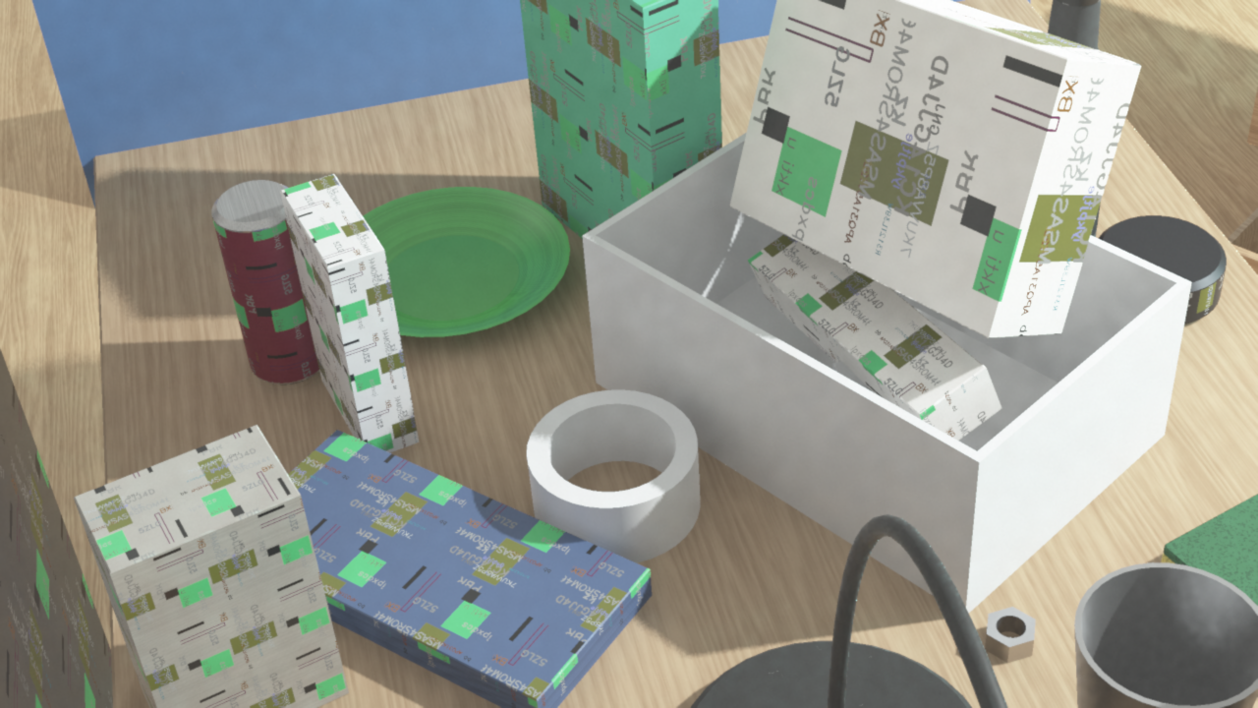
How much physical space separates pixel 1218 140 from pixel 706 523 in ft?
5.38

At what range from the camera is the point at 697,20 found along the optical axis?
1144mm

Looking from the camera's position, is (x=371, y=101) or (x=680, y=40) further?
(x=371, y=101)

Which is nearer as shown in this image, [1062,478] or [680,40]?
[1062,478]

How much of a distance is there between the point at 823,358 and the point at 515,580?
0.28 m

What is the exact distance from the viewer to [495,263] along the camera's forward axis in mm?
1304

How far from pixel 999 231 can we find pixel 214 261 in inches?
23.62

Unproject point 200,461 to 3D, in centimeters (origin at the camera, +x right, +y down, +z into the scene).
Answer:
(-21.9, 5.5, 94.1)

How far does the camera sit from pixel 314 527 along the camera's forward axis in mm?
1086

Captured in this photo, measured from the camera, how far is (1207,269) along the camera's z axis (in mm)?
1203

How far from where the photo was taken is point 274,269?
3.798 ft

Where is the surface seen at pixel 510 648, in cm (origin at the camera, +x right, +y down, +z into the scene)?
(-6.5, 16.1, 100.7)

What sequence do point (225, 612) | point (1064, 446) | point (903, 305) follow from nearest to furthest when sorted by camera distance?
point (225, 612)
point (1064, 446)
point (903, 305)

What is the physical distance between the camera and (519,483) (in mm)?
1138

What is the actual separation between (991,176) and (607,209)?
0.34m

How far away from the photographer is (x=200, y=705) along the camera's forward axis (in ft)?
3.17

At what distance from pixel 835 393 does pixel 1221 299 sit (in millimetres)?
359

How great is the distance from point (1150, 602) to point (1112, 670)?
0.04m

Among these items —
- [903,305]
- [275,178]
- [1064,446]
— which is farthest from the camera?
[275,178]

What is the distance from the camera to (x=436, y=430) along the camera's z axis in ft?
3.87

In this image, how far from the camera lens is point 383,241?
4.332 ft

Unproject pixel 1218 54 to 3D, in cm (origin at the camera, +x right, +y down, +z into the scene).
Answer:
(85.4, -43.4, 266.7)
